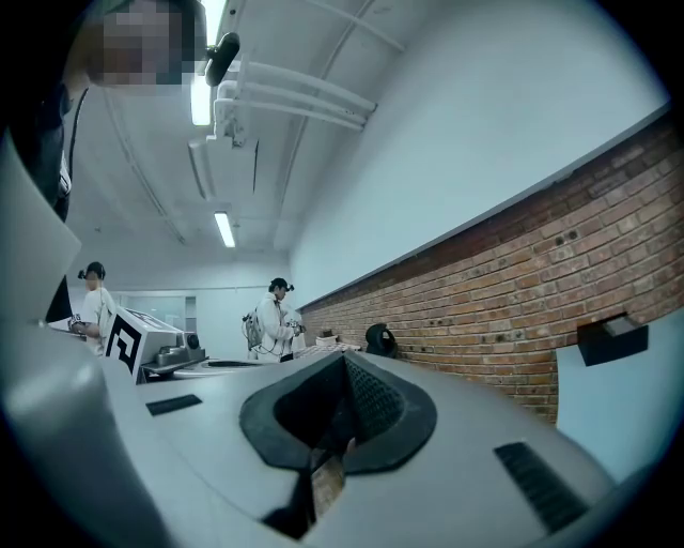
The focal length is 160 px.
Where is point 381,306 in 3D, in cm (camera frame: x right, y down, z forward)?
(33.3, 31.0, 140.7)

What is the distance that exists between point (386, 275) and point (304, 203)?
2.188 m

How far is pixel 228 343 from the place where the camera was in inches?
124.77

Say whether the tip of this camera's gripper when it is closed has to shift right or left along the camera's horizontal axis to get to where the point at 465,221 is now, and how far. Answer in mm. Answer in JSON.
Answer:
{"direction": "right", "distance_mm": 589}

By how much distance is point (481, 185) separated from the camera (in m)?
0.554

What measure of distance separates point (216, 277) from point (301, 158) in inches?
139.00

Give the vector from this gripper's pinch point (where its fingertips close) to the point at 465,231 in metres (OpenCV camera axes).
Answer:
(0.684, -0.278, 0.655)

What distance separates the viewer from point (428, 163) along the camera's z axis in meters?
0.783

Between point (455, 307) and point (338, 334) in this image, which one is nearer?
point (455, 307)

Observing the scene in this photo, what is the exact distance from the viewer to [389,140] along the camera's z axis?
3.334ft

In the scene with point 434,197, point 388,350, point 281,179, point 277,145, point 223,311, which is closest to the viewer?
point 434,197

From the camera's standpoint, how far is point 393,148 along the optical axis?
0.991m

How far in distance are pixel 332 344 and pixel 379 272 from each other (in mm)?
1231

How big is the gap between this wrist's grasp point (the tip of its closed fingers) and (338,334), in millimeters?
2225

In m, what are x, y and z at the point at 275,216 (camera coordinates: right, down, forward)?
(-1.386, -1.117, 3.021)

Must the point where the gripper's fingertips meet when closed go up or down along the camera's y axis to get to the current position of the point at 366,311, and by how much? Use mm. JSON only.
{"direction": "down", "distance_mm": 352}

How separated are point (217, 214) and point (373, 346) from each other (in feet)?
9.428

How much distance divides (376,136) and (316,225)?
1.481 metres

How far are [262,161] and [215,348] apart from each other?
401.8cm

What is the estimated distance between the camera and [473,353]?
2.308ft

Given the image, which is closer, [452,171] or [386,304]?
[452,171]

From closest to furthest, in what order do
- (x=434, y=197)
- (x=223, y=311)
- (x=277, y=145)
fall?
(x=434, y=197) < (x=277, y=145) < (x=223, y=311)

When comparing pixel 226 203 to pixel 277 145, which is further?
pixel 226 203

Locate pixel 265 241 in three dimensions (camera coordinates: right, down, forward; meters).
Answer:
(-1.978, -0.775, 3.806)

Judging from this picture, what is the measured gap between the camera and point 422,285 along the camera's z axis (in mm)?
1030

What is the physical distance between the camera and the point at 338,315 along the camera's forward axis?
2.153 metres

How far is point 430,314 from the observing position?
3.205ft
